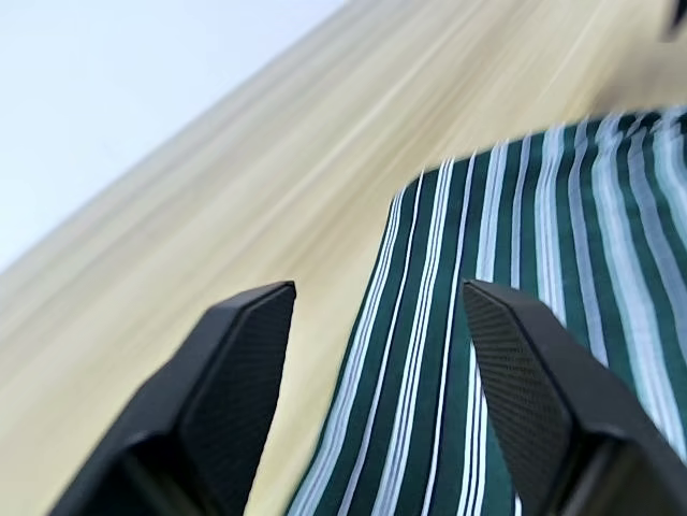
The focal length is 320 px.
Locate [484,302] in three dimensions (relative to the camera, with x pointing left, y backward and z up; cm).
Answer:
(-3.4, -8.2, -0.7)

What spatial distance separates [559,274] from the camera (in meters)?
0.197

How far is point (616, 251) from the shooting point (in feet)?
0.630

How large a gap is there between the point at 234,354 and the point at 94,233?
492mm

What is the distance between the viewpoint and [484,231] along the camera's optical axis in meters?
0.235

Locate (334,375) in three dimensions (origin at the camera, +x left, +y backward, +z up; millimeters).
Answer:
(11, -207, -63)

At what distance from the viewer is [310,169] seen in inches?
14.53

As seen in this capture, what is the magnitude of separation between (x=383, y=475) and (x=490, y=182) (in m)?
0.220

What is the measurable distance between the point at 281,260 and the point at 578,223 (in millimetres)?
228

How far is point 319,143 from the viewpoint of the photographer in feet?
1.303

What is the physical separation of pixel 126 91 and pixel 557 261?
57.4cm

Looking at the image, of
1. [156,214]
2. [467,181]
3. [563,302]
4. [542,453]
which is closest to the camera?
[542,453]

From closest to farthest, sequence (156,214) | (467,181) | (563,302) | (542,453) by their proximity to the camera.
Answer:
(542,453)
(563,302)
(467,181)
(156,214)

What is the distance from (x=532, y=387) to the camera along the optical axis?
0.061 m

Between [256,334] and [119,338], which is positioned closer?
[256,334]

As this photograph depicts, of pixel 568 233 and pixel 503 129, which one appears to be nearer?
pixel 568 233

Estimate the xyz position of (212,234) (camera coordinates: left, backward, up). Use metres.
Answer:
(0.153, -0.357, 0.046)

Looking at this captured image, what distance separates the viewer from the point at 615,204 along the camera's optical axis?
0.209 m

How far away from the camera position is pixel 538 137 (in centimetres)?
26.4

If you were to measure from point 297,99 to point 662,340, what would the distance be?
1.653ft

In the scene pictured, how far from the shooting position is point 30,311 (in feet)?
1.237

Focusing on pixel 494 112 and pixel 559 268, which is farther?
pixel 494 112

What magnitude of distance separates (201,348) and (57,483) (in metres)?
0.273
